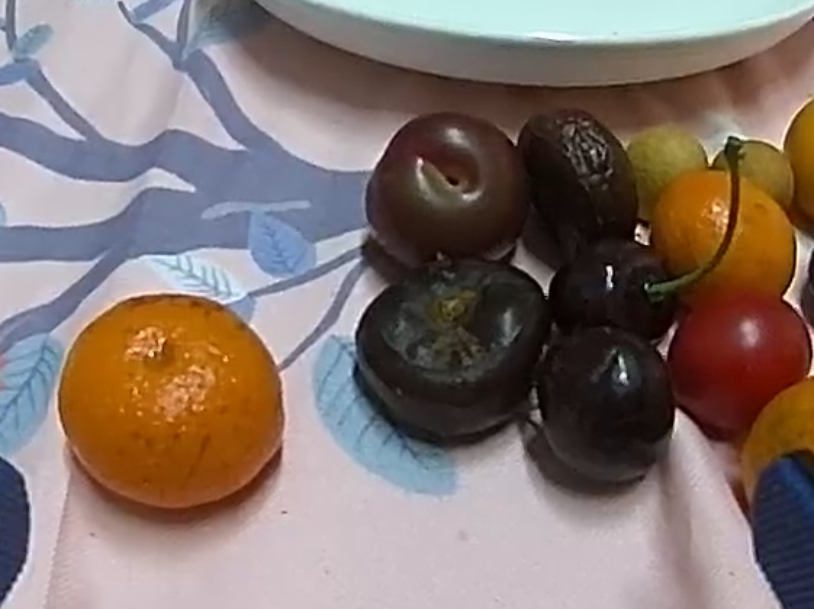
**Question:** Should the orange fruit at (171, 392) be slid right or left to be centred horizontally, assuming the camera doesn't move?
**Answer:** Right.

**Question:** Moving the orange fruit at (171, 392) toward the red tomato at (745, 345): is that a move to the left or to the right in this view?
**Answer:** Right.

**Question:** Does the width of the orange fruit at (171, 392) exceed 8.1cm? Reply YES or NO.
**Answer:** NO.

